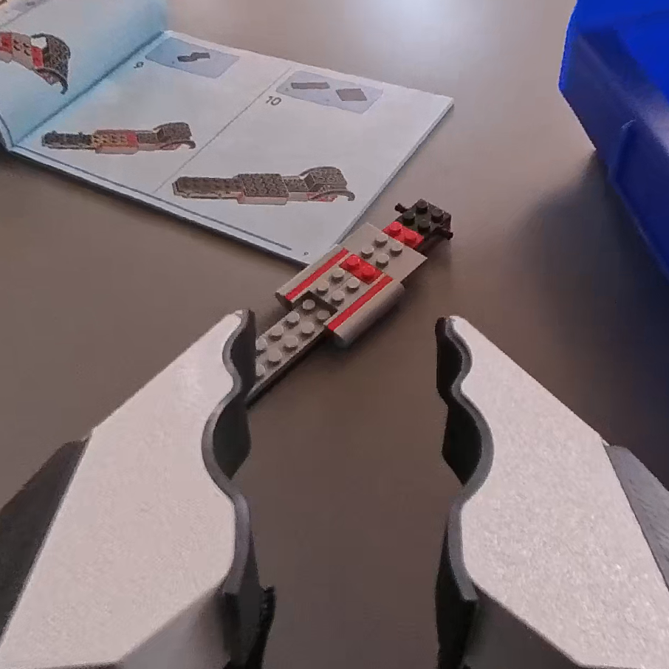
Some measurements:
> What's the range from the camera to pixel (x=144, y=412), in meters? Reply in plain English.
The distance between the lens and pixel (x=144, y=412) is 0.099 m.
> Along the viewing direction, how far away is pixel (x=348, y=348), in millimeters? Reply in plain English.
From the viewpoint of this photo, pixel (x=348, y=348) is 218 mm away.
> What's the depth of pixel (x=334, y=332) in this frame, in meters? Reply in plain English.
From where the picture was taken, pixel (x=334, y=332) is about 0.211 m away.
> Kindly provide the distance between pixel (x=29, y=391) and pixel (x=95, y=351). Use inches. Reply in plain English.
The distance separating pixel (x=29, y=391) and pixel (x=95, y=351) is roughly 1.1 in.
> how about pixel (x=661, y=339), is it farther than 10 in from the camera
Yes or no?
No.
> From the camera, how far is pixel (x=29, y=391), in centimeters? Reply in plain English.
From where the picture was taken, pixel (x=29, y=391) is about 22.7 cm away.
